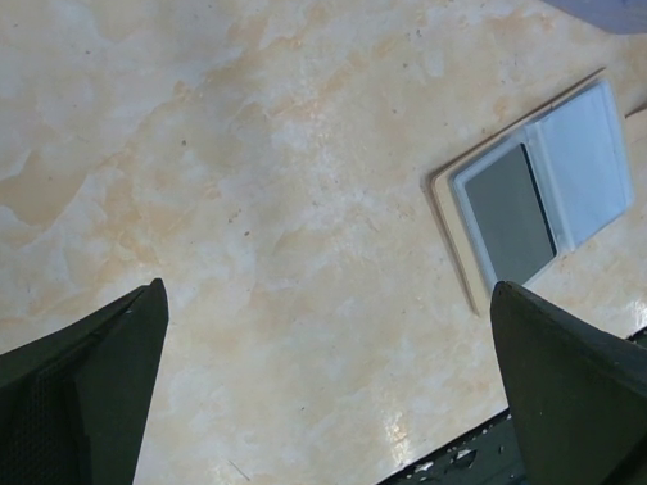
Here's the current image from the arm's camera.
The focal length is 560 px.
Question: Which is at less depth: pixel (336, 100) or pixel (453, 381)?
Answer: Pixel (336, 100)

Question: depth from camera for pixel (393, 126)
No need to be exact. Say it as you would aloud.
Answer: Thirty-one centimetres

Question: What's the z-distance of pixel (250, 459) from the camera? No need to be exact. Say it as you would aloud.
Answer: Thirty-two centimetres

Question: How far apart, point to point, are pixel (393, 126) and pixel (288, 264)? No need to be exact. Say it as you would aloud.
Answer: Ten centimetres

